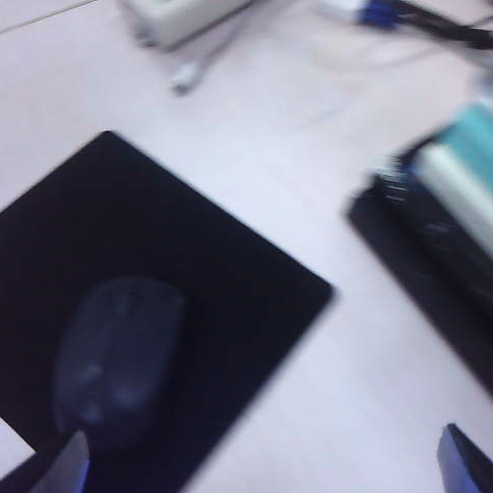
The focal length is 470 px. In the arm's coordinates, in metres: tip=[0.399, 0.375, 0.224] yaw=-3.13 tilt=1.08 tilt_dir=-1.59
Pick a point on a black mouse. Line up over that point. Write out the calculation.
Black mouse: pixel (117, 349)
Where the gripper would land: (269, 483)
Gap right in the image: about -0.084 m
Gap up in the image: about 0.059 m
Image right, in the arm's axes = (cos(yaw), sin(yaw)) = (cos(-3.13), sin(-3.13)) = (-1.000, -0.012)
Image up, in the arm's axes = (-sin(yaw), cos(yaw)) = (0.012, -1.000)
Move = gap right * image right + gap up * image up = -0.084 * (-1.000, -0.012) + 0.059 * (0.012, -1.000) = (0.085, -0.058) m
Goal = tip + move = (0.399, 0.375) + (0.085, -0.058) = (0.484, 0.317) m
Length of the move = sqrt(0.085^2 + (-0.058)^2) = 0.103 m
Already lined up (within 0.02 m)? 0.103 >= 0.02, so no
